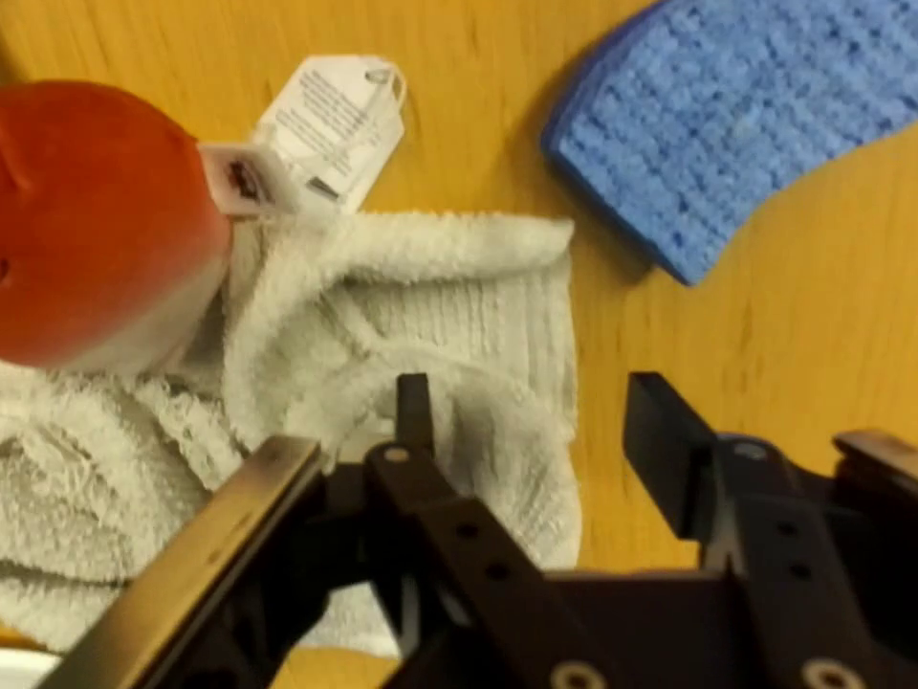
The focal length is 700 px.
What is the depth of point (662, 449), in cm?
15.1
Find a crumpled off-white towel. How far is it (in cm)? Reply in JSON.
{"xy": [40, 487], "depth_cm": 21.4}
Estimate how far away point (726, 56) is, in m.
0.18
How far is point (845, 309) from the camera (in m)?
0.24
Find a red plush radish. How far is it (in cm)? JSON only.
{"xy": [51, 231], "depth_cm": 15.1}
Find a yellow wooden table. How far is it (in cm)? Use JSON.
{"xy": [882, 334], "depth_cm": 24.1}
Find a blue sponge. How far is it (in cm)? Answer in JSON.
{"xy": [742, 119], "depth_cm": 18.6}
